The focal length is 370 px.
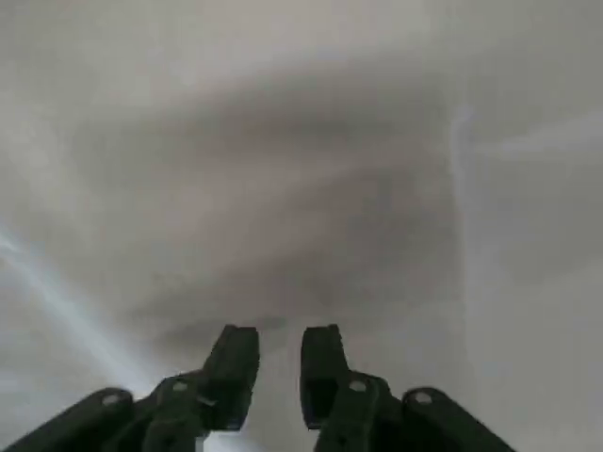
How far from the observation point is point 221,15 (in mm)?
135

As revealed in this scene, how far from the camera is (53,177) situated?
161 mm

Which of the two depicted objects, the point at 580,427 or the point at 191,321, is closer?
the point at 191,321

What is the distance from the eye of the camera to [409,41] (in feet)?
0.46

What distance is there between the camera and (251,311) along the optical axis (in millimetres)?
193

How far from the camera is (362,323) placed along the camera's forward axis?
197 millimetres

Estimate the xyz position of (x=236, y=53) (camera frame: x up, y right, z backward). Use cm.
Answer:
(6.9, -2.6, -14.1)

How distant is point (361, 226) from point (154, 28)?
0.388 ft

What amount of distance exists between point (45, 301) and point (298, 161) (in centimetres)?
15.1

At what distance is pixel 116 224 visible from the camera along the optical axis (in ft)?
0.56

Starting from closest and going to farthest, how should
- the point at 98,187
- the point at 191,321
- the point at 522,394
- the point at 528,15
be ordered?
the point at 528,15, the point at 98,187, the point at 191,321, the point at 522,394

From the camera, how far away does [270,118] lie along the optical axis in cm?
15.2

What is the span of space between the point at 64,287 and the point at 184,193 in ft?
0.28

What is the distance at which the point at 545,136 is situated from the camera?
0.15 metres

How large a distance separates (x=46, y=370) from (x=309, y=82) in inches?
8.50

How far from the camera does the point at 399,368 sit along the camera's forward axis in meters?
0.21

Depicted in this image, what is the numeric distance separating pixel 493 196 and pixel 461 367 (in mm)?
107

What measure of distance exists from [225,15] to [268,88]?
0.03 meters

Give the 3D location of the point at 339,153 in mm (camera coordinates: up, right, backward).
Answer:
(33, 15, -158)

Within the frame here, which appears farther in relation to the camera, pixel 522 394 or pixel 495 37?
pixel 522 394

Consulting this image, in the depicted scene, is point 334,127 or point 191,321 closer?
point 334,127

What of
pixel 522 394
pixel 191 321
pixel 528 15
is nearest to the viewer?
pixel 528 15

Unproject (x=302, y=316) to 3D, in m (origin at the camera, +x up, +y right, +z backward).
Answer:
(-0.046, -0.001, -0.195)
